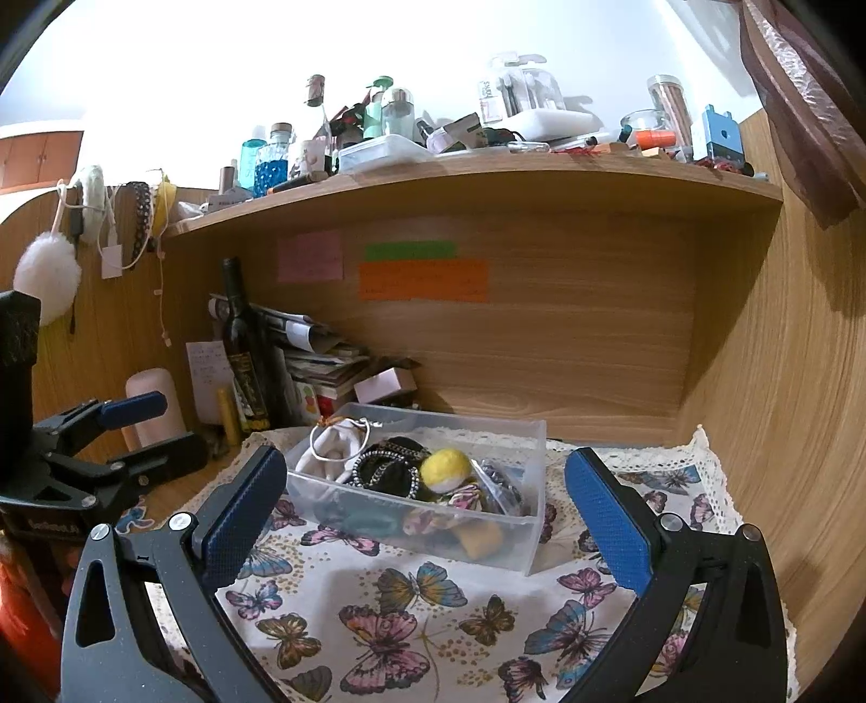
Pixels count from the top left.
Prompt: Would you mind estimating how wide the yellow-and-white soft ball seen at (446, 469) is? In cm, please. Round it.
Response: That'd be about 5 cm.

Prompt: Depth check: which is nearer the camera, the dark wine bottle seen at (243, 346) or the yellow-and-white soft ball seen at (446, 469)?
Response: The yellow-and-white soft ball, I think.

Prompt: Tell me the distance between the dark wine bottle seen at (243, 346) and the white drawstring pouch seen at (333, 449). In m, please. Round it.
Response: About 0.20 m apart.

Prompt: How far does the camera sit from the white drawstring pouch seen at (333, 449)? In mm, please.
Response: Looks like 333 mm.

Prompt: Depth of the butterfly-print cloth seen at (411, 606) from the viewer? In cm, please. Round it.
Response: Approximately 22 cm.

